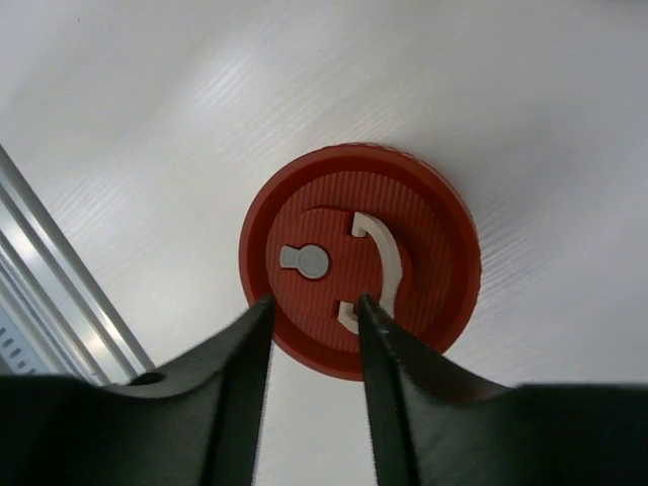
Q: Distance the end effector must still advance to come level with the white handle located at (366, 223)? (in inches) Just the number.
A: 1.7
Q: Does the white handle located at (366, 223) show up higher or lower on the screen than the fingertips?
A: higher
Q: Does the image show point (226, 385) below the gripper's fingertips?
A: yes
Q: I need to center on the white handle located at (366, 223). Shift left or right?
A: right
